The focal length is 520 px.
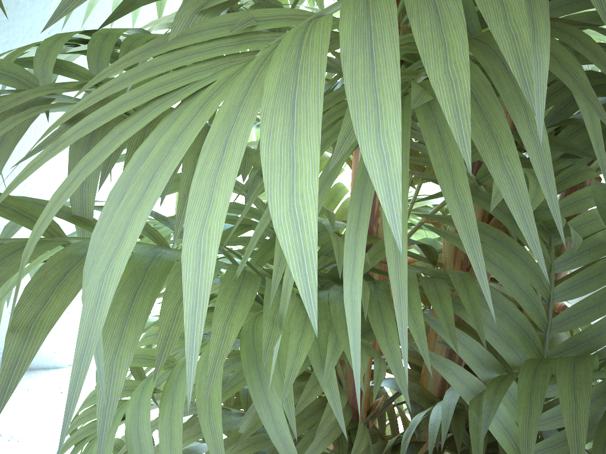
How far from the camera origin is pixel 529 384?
25 cm

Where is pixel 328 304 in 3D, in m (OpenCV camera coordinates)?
(0.01, 0.04, 0.29)

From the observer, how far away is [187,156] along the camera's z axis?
196 mm

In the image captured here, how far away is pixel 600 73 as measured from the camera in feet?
0.96

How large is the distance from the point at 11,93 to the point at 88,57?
0.06 m

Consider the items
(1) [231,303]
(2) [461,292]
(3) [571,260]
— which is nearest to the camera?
(1) [231,303]

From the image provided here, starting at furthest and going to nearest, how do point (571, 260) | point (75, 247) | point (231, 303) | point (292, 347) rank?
point (571, 260) → point (292, 347) → point (231, 303) → point (75, 247)

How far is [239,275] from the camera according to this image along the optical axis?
0.76ft

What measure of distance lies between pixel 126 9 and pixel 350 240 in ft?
0.57

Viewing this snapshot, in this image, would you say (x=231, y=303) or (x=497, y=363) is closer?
(x=231, y=303)

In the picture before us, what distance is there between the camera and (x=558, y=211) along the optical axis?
191mm

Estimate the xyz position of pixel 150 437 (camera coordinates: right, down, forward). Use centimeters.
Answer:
(-7, 9, 23)

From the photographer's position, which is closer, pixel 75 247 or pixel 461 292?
pixel 75 247

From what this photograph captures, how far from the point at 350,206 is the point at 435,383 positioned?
0.80ft

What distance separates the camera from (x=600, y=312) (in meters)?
0.32

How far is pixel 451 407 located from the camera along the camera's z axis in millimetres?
294

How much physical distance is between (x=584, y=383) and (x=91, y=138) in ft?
0.78

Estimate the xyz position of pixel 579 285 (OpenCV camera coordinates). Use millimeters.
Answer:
(170, 36, 322)

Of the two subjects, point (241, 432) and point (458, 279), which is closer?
point (458, 279)

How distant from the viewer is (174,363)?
273 mm

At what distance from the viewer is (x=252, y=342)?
27 cm

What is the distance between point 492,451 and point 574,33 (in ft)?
0.96

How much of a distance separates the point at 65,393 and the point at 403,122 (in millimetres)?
2038
